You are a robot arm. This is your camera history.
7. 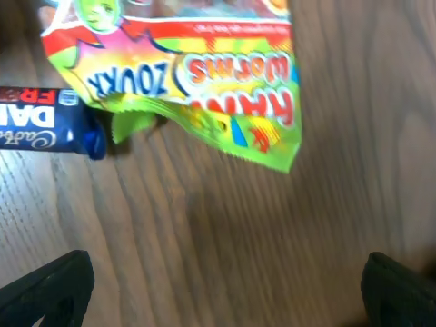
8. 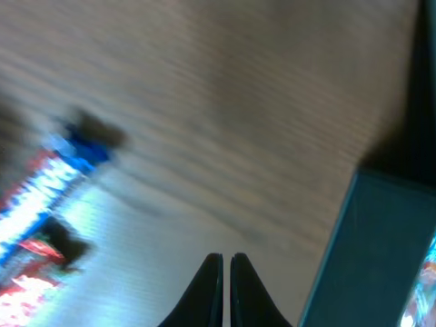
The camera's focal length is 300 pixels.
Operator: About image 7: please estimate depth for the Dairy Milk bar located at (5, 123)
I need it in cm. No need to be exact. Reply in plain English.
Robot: About 13 cm.
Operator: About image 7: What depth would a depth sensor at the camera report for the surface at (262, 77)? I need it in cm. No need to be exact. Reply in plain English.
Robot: Maybe 16 cm.
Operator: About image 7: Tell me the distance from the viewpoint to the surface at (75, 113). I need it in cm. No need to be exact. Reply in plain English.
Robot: I'd say 14 cm.
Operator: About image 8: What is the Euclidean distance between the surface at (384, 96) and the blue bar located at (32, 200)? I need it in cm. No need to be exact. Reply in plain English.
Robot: Estimated: 26 cm.
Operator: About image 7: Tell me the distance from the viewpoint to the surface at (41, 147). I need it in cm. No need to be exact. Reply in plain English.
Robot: Roughly 14 cm from the viewpoint.
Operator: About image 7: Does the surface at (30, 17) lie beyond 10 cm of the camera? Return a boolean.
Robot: True
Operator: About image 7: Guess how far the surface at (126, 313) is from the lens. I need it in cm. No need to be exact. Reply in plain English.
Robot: 17 cm or so.
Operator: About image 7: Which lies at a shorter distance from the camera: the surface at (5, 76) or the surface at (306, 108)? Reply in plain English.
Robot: The surface at (5, 76) is closer.
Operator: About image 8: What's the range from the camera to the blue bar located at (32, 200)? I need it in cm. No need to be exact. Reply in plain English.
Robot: Looks like 18 cm.
